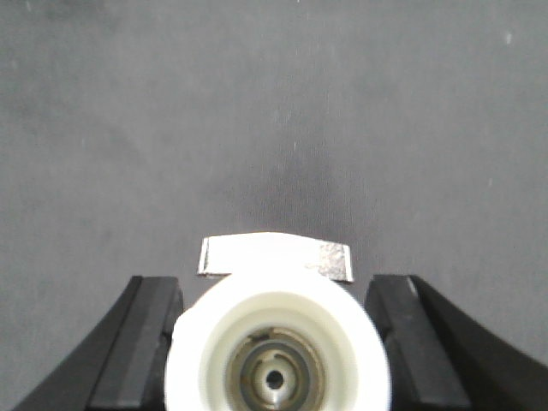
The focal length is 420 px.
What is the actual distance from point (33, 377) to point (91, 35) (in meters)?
0.48

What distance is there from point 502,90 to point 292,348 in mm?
609

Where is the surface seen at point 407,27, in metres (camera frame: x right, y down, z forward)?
(0.206, -0.252, 0.657)

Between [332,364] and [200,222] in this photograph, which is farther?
[200,222]

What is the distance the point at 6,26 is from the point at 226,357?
0.75m

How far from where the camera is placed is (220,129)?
562 mm

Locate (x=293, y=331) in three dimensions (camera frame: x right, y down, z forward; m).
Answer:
(0.005, 0.033, 0.100)

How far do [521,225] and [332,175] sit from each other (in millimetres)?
220

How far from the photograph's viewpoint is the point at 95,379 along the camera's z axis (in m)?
0.08

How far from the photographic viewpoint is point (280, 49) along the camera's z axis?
0.64 m

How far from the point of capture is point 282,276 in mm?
97

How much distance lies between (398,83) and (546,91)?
7.91 inches

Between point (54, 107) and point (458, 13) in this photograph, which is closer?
point (54, 107)

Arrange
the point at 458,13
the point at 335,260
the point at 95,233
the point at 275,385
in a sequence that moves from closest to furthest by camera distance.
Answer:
the point at 275,385 → the point at 335,260 → the point at 95,233 → the point at 458,13

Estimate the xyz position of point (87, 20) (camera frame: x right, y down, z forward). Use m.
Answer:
(-0.288, -0.266, 0.664)

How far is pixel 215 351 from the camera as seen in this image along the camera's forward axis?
0.09 metres

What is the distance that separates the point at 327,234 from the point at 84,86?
1.307ft

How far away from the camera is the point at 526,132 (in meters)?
0.55

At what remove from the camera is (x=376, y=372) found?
84 millimetres

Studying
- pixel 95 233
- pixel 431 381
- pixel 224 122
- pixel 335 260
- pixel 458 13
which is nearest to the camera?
pixel 431 381

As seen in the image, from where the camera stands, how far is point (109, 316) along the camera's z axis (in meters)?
0.10

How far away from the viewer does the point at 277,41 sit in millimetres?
644

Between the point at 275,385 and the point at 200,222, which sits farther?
the point at 200,222
